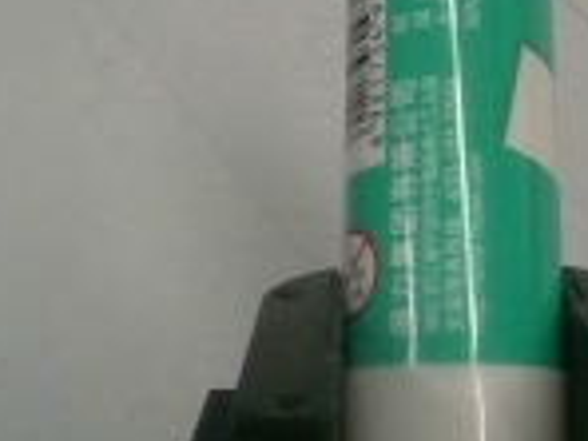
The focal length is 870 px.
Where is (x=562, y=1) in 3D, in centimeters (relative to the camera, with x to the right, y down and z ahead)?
(6.8, -5.5, 21.7)

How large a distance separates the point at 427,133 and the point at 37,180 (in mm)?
162

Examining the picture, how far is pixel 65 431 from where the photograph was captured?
201 mm

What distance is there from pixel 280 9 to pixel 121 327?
93mm

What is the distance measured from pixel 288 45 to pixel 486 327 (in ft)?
0.515

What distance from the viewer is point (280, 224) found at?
0.688ft

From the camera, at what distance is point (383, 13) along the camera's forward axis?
9.2 cm

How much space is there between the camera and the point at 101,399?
0.664 ft

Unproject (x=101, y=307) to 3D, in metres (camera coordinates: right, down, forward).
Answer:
(-0.046, 0.021, 0.212)

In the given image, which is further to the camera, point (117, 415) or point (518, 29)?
point (117, 415)

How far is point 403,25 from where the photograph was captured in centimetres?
9.0

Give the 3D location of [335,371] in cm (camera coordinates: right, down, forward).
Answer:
(0.4, 1.4, 8.0)

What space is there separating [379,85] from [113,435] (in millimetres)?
133

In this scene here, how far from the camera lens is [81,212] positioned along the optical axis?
22.4 cm

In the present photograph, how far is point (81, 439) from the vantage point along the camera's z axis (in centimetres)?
20.0

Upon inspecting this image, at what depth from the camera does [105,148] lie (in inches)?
9.04

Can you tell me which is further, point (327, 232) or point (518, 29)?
point (327, 232)

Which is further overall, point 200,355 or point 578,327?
point 200,355

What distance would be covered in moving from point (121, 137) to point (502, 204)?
0.519 ft

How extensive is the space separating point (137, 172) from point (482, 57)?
14.8 cm

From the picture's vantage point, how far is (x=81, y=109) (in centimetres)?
23.6
